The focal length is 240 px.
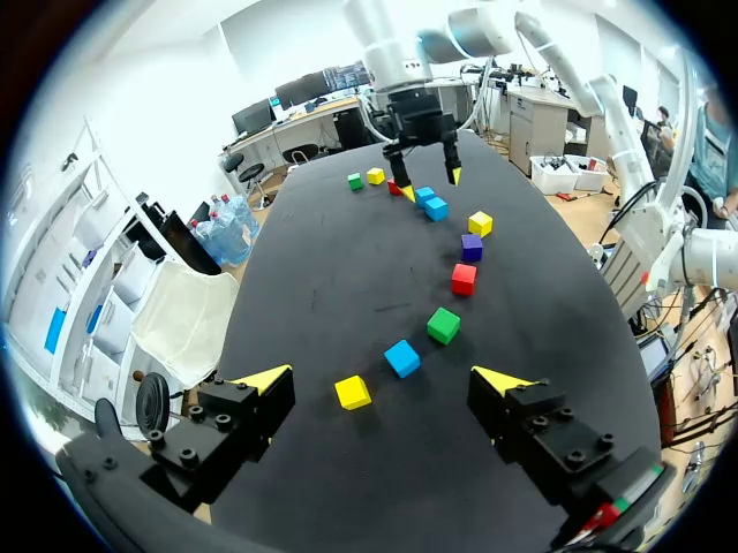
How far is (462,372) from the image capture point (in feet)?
0.876

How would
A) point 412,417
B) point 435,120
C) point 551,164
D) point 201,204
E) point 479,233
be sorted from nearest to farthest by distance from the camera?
point 412,417
point 435,120
point 479,233
point 551,164
point 201,204

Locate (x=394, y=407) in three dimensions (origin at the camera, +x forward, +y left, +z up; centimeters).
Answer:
(25.9, -1.7, -14.8)

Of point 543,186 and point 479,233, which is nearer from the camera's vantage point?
point 479,233

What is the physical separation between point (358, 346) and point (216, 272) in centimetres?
199.1

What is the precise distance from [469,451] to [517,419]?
210 mm

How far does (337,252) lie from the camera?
44.5 centimetres

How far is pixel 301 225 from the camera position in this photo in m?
0.533

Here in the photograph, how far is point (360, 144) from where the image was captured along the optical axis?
2.288 m

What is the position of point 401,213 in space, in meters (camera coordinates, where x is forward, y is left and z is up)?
(0.477, -0.043, 0.138)

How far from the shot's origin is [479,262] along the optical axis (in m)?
0.363

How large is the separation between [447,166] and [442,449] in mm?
432

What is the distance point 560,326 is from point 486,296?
122 mm

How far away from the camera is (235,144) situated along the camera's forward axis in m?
2.141

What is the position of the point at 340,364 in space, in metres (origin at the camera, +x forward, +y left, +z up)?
(0.307, 0.053, -0.110)

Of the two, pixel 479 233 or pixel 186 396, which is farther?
pixel 186 396

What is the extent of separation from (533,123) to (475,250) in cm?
185.6

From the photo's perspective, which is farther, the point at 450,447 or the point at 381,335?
the point at 381,335

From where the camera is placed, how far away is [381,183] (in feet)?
1.880

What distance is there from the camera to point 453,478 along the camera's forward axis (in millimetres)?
189

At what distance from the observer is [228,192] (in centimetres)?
240.1

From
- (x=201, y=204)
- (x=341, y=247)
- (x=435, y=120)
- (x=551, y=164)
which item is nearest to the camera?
(x=435, y=120)

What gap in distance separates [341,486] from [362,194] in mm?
574
